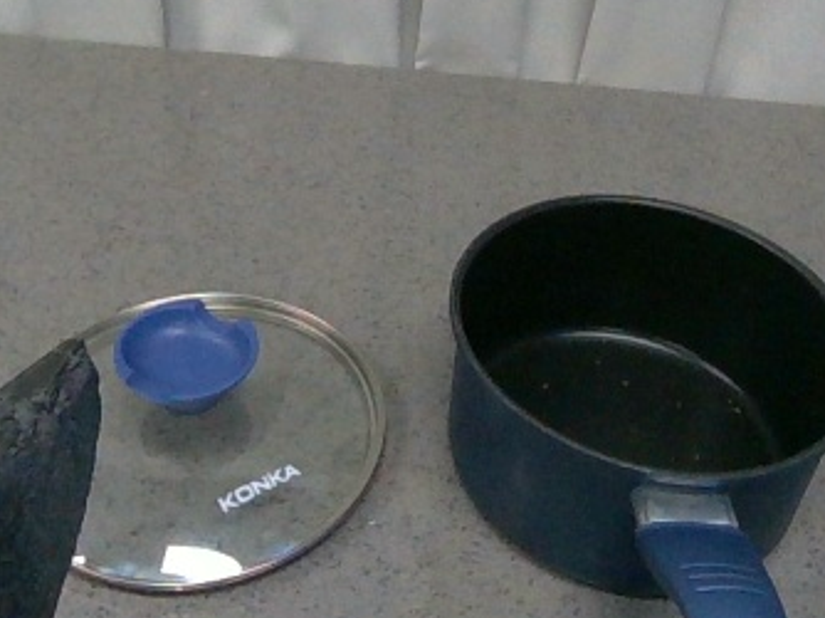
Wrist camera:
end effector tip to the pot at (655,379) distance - 40.0 centimetres
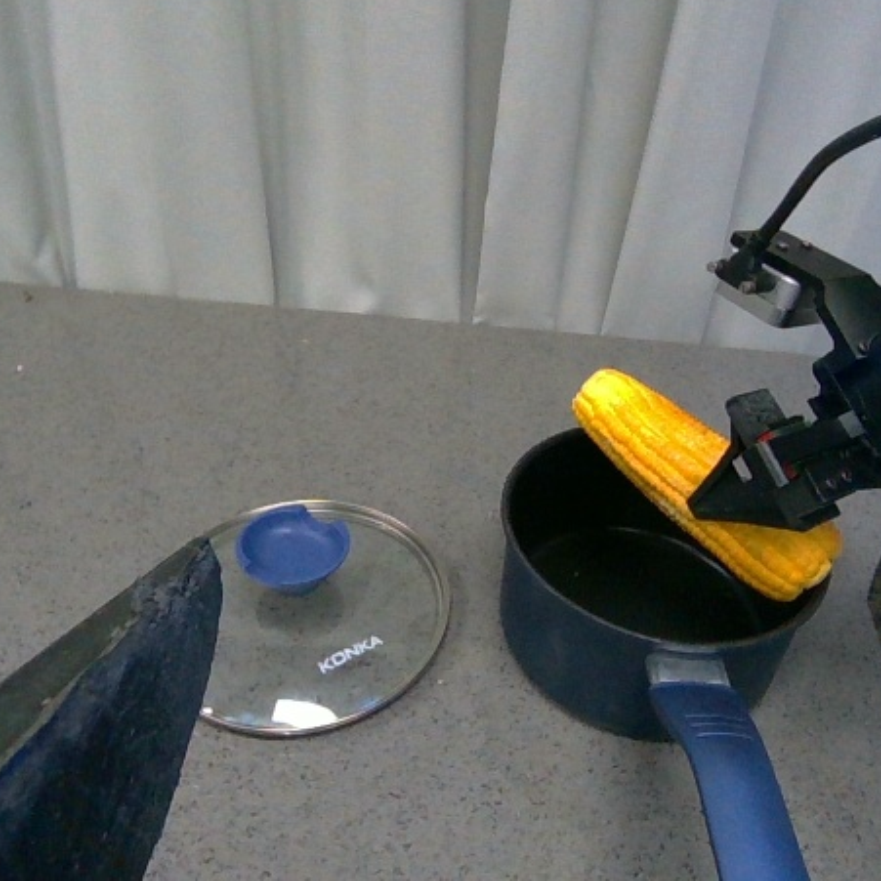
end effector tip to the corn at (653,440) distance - 29.8 centimetres
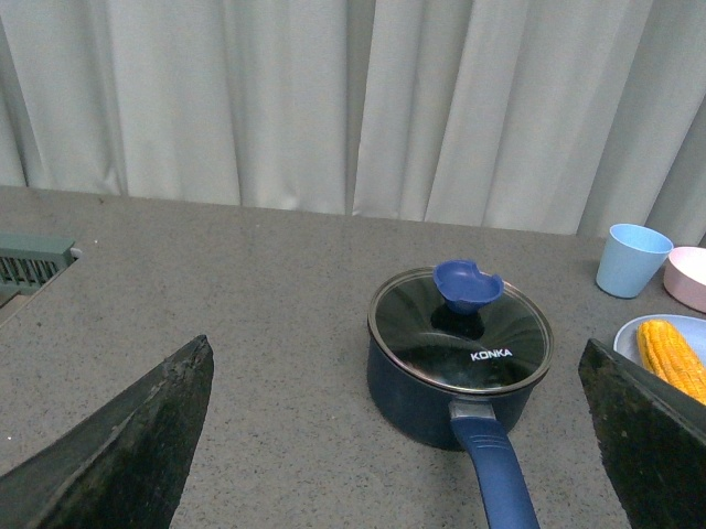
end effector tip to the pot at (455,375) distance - 26.5 centimetres
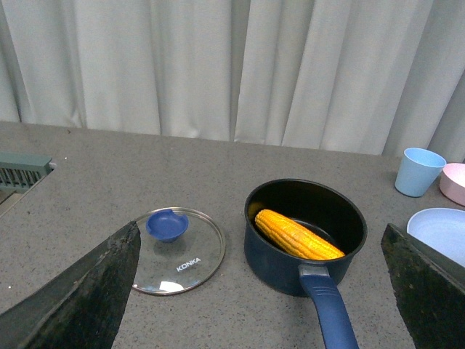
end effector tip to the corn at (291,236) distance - 31.0 centimetres
